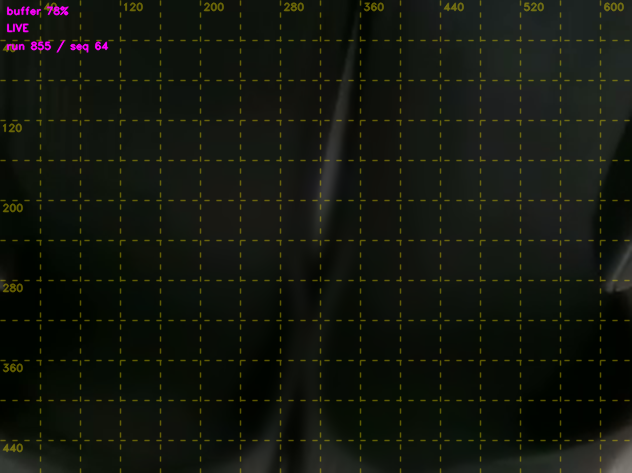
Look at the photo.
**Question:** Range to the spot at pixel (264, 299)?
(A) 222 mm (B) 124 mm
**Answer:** A

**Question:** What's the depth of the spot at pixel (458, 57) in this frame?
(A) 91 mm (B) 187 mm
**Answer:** B

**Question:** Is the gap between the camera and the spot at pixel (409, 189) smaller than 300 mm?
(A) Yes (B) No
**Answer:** A

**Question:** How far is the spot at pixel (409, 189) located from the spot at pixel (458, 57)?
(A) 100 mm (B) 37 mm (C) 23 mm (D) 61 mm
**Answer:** B

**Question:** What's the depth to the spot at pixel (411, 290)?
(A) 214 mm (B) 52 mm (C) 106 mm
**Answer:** A

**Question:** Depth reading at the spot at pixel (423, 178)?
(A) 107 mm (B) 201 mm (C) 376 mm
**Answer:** B

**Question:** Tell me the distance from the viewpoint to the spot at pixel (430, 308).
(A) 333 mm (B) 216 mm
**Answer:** B

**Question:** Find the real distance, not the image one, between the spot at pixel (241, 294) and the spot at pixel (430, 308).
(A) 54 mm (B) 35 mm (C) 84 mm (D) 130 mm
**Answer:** A

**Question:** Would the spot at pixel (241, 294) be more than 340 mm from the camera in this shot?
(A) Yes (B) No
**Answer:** B

